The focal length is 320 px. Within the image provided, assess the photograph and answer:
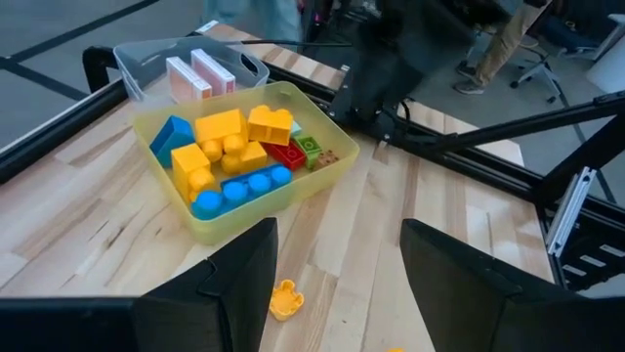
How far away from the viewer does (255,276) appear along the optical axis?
0.248 ft

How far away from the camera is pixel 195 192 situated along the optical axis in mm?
370

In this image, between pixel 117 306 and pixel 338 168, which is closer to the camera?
pixel 117 306

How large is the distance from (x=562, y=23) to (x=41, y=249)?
156.17 inches

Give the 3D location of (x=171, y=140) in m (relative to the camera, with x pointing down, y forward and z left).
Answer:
(-0.049, 0.398, 0.181)

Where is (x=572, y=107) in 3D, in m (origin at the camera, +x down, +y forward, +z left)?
(-0.108, 0.469, -0.387)

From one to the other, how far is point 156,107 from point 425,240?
1.695 feet

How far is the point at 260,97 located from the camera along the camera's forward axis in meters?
0.504

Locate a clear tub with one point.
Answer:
(145, 61)

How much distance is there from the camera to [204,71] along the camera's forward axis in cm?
50.5

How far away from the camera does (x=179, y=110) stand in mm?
427

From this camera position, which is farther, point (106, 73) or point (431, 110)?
point (431, 110)

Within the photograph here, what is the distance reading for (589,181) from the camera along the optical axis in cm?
51.2

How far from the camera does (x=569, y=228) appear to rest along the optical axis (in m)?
0.514

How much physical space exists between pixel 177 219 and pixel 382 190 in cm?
30.7

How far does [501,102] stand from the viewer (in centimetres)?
277.4

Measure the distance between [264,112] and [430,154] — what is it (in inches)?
12.48

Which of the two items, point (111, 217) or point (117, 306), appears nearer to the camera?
point (117, 306)
